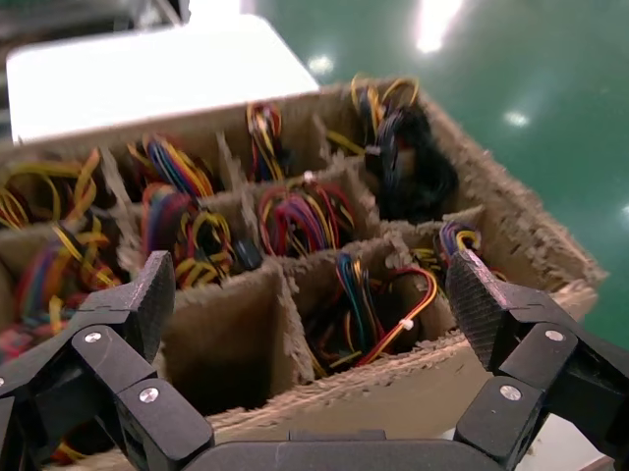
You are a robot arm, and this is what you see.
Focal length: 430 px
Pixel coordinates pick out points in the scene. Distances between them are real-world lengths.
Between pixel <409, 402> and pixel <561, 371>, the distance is eighteen centimetres.
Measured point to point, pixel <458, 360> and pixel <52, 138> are thirty-three centimetres apart.
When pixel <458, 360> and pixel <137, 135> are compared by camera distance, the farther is pixel <137, 135>.
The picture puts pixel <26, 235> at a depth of twenty-seven centimetres.
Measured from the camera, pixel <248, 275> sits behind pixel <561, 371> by nineteen centimetres.
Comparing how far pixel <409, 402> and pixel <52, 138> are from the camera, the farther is pixel <52, 138>.
